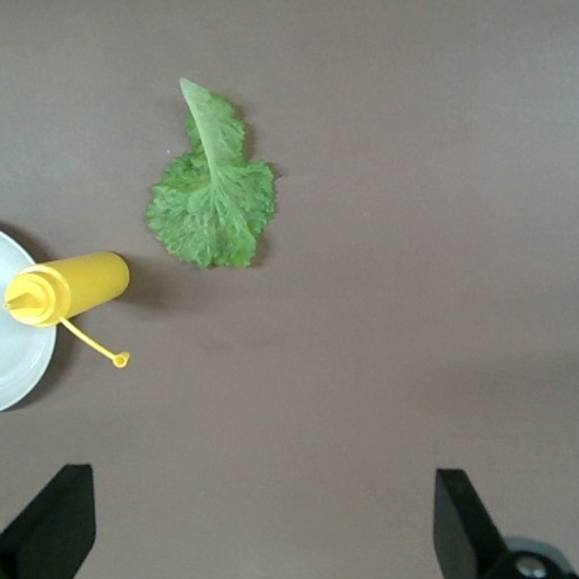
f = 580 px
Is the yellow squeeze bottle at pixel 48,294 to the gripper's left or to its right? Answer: Left
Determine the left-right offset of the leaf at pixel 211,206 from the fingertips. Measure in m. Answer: Left by 0.075 m
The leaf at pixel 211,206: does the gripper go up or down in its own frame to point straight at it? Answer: Up
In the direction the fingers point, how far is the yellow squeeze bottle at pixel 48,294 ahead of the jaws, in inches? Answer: Approx. 10.2 in
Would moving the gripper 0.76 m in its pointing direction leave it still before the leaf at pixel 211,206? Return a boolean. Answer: False
